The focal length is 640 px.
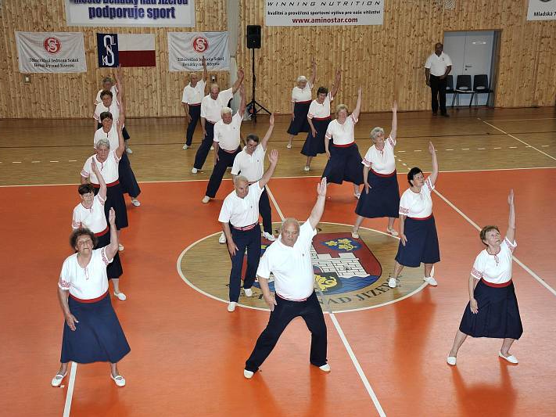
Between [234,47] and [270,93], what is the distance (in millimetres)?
2707

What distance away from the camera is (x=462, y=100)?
25.0 meters

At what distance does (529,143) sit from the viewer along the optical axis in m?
18.8

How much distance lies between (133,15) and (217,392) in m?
17.1

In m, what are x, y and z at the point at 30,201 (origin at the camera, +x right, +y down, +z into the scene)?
(-5.28, -0.15, 13.69)

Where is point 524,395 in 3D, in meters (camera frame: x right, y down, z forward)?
(2.75, 2.09, 7.16)

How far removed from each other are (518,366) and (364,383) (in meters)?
1.95

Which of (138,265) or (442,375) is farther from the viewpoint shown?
(138,265)

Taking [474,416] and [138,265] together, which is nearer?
[474,416]

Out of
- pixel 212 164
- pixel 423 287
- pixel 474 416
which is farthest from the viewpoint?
pixel 212 164

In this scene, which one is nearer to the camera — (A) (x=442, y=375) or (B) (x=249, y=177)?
(A) (x=442, y=375)

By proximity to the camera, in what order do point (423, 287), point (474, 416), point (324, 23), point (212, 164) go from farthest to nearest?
point (324, 23), point (212, 164), point (423, 287), point (474, 416)

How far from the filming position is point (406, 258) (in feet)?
31.2

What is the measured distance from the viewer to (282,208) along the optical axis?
13242mm

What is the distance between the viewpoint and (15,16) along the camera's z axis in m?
21.1

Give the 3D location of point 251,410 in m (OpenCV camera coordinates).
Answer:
(-0.29, 2.18, 6.93)

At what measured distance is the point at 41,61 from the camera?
21.6 m

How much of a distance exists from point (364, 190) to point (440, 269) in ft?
6.61

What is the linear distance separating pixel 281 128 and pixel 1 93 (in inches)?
381

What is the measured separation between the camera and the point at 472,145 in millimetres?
18719

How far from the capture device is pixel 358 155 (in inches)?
527

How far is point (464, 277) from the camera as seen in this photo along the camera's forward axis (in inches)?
399

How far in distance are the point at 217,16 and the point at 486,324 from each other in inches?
671
